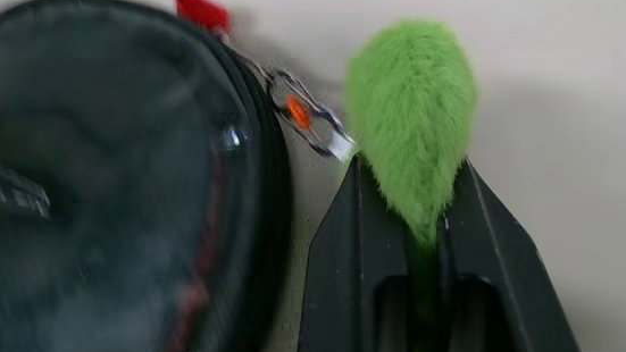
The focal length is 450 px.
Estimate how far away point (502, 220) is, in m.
0.067
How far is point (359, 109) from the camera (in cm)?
8.0
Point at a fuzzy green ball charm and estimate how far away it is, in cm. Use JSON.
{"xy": [409, 112], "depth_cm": 7.1}
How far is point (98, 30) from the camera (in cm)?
15.5
